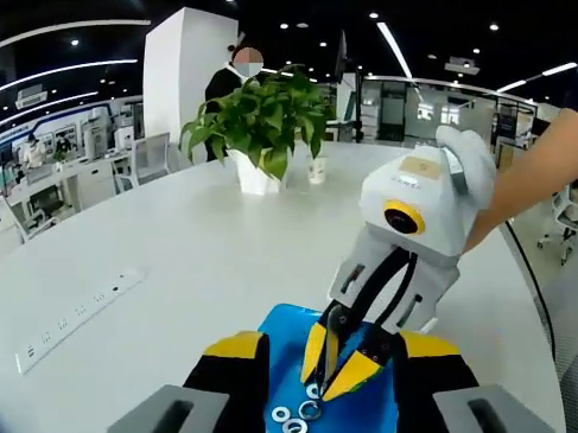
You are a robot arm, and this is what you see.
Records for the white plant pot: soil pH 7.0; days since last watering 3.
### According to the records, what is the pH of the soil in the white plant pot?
The recorded soil pH is 7.0.

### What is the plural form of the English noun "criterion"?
Criteria

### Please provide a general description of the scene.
The image shows a large white table in a modern office with a dark ceiling and bright linear lights. On the table are a leafy plant in a white pot, a white power strip, and a blue container with small metal rings, towards which a hand-held gripper with yellow-and-black tips is extended. A person in dark clothing and office furniture are visible in the background.

### How far is the point at (x=134, y=362) located from the point at (x=426, y=198) (cm)?
Around 30.7 cm, point to point.

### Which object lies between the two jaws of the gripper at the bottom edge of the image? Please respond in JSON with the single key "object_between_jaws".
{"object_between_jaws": "blue tray"}

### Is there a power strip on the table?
Yes, there is.

### Which lies at a shorter distance from the camera: the point at (x=426, y=198) or the point at (x=183, y=319)?
The point at (x=426, y=198), it seems.

### How much farther from the viewer is the potted plant at (x=262, y=127) than the point at (x=134, y=362) (cm)?
About 34.5 cm.

